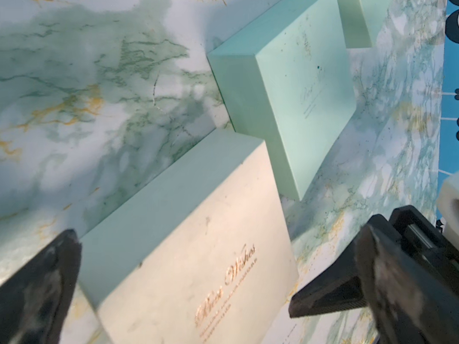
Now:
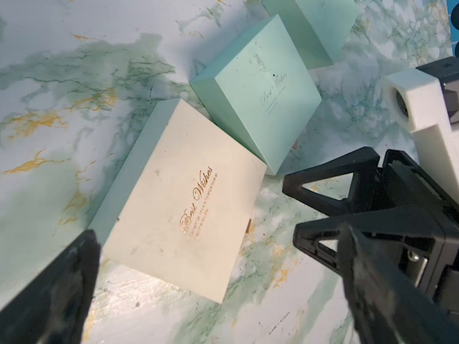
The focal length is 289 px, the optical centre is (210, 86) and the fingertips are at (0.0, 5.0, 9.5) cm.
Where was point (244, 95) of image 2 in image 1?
[285, 88]
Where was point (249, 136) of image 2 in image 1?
[282, 148]
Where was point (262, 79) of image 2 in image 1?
[306, 70]
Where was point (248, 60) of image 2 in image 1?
[295, 40]
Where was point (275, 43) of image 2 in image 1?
[324, 23]
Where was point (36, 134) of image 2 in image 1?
out of view
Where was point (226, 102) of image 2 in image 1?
[266, 104]
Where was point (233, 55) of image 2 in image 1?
[274, 33]
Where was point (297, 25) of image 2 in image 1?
out of view
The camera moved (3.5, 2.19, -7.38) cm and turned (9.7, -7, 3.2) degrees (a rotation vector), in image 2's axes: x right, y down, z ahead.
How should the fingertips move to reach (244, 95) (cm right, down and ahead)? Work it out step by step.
Match in image 1: (285, 88)
Lens distortion: small
Without the rotation = (285, 88) rotated by (-9.7, 7, -3.2) degrees = (327, 133)
Disparity in x = 327 - 244 = 83 px
Pixels from centre = 327 - 210 = 117 px
Depth = (focal length × move right - pixels from centre × move ahead) / disparity = (289 × 3.5 - 117 × (-7.38)) / 83 = (1011.5 - (-863.46)) / 83 = 1874.96 / 83 = 22.6 cm
Right of the camera = (x - centre x) × depth / focal length = (244 - 210) × 22.6 / 289 = 2.7 cm
Down from the camera = (y - centre y) × depth / focal length = (95 - 86) × 22.6 / 289 = 0.7 cm
From the fingertips = (right, down, depth) - fingertips = (2.7, 0.7, 22.6) - (0.0, 5.0, 9.5) = (2.7, -4.3, 13.1) cm
If I closed now, would that point be between the fingertips? no
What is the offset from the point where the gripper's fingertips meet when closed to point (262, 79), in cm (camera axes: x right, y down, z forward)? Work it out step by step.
Match in image 1: (306, 70)
Lens distortion: small
Without the rotation = (306, 70) rotated by (-9.7, 7, -3.2) degrees = (348, 113)
Disparity in x = 348 - 262 = 86 px
Pixels from centre = 348 - 210 = 138 px
Depth = (focal length × move right - pixels from centre × move ahead) / disparity = (289 × 3.5 - 138 × (-7.38)) / 86 = (1011.5 - (-1018.44)) / 86 = 2029.94 / 86 = 23.6 cm
Right of the camera = (x - centre x) × depth / focal length = (262 - 210) × 23.6 / 289 = 4.2 cm
Down from the camera = (y - centre y) × depth / focal length = (79 - 86) × 23.6 / 289 = -0.6 cm
From the fingertips = (right, down, depth) - fingertips = (4.2, -0.6, 23.6) - (0.0, 5.0, 9.5) = (4.2, -5.6, 14.1) cm
If I closed now, would that point be between the fingertips? no
